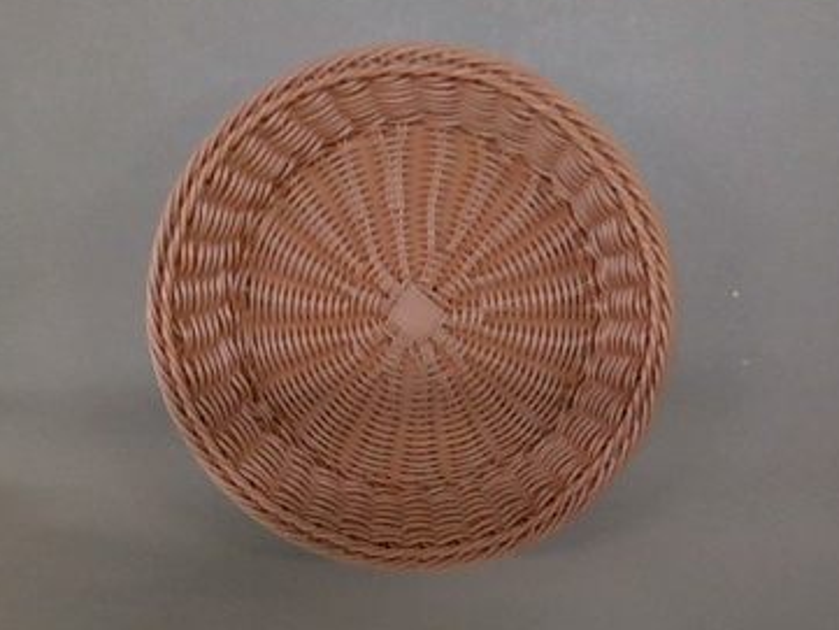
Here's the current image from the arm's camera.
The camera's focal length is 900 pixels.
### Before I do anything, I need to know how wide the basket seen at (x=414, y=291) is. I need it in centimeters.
28.9 cm

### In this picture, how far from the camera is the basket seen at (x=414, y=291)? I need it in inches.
21.5 in

